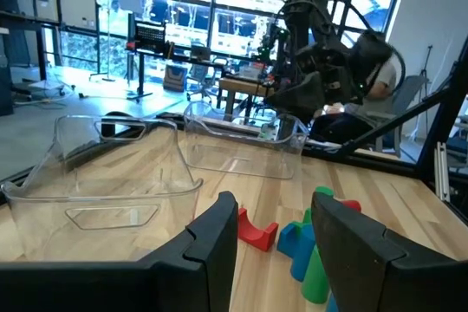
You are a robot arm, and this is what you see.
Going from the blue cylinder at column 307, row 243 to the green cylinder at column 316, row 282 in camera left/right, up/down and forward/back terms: 0.4 centimeters to the right, 3.2 centimeters down and 3.2 centimeters back.
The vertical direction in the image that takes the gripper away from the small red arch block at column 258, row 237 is up.
